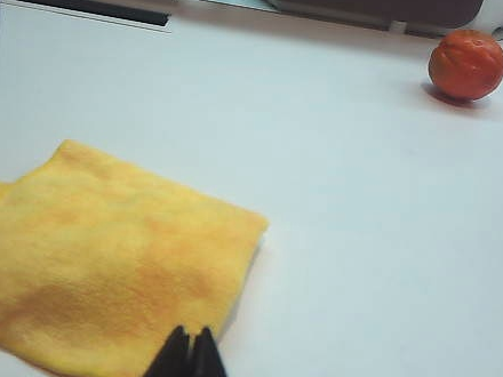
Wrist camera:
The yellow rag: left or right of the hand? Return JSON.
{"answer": "left"}
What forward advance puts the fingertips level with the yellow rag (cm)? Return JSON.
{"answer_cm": 13.3}
